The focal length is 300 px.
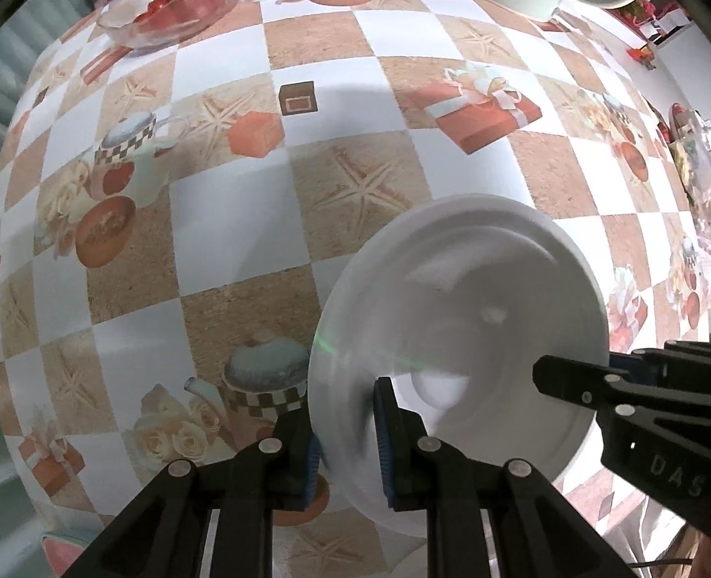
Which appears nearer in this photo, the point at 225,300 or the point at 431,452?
the point at 431,452

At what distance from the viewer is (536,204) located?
149mm

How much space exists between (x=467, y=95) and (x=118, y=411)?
28.0 cm

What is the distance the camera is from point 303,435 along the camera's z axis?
0.09 metres

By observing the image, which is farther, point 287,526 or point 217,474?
point 287,526

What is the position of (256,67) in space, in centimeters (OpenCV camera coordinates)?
(-6.0, -14.0, 14.3)

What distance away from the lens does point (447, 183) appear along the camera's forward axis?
5.69 inches

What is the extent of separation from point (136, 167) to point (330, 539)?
0.794 feet

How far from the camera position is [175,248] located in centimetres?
13.0

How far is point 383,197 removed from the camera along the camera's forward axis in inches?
5.52

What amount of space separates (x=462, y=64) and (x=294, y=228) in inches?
6.57

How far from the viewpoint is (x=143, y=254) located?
0.13 m

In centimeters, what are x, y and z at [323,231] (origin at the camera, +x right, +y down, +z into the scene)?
(-1.4, -2.6, 13.6)

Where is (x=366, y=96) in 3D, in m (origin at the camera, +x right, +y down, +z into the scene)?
(0.006, -0.109, 0.145)

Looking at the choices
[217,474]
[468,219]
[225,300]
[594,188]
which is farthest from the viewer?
[594,188]

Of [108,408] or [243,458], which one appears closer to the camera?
[243,458]

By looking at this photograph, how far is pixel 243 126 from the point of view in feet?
0.45

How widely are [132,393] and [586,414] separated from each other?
0.23 metres

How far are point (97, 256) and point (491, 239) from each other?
206mm

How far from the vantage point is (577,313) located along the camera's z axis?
0.12 metres

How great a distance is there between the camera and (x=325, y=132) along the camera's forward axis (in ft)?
0.46

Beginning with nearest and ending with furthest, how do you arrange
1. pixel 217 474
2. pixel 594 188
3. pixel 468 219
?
pixel 217 474 → pixel 468 219 → pixel 594 188
